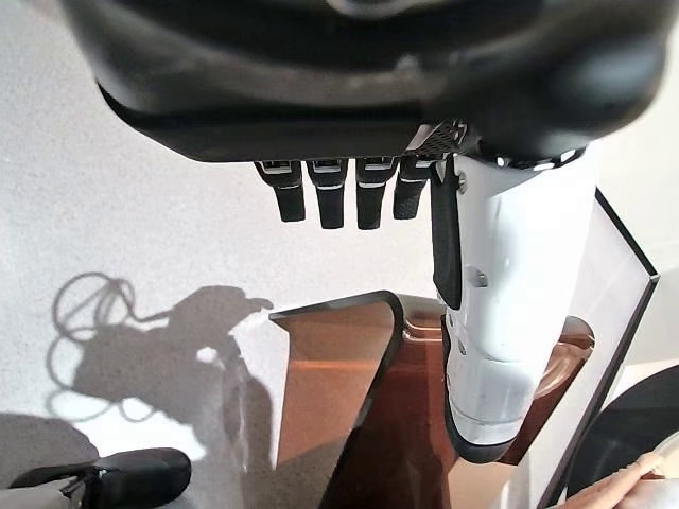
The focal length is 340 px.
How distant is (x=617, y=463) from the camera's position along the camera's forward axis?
42.4cm

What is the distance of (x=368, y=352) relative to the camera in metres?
0.61

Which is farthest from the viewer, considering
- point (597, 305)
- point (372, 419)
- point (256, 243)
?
point (597, 305)

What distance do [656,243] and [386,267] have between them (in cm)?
131.9

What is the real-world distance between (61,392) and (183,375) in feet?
0.43

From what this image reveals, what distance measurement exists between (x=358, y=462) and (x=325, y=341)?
11.91 inches

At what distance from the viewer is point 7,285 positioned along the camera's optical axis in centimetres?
41.2

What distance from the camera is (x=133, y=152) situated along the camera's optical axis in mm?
546

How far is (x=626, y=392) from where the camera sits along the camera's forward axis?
1.467ft

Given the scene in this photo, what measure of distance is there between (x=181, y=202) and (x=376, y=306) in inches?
16.52

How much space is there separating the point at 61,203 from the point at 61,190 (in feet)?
0.07

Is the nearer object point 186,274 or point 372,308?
point 372,308

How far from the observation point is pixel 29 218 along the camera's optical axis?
1.465ft

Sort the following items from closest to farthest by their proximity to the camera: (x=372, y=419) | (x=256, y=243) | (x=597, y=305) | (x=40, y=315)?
(x=372, y=419)
(x=40, y=315)
(x=256, y=243)
(x=597, y=305)

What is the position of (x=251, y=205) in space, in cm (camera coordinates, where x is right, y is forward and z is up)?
(-17.2, 61.3, 8.0)

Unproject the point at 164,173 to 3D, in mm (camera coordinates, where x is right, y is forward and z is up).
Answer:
(-300, 559, 125)

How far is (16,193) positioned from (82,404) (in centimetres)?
29.3

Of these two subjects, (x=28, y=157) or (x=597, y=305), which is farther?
(x=597, y=305)

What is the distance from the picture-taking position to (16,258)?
0.42 meters

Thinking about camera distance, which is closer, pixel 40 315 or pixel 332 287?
pixel 40 315

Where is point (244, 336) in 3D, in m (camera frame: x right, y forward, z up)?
(-0.158, 0.521, -0.134)

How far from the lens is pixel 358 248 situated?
27.33 inches

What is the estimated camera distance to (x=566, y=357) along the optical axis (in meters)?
0.37
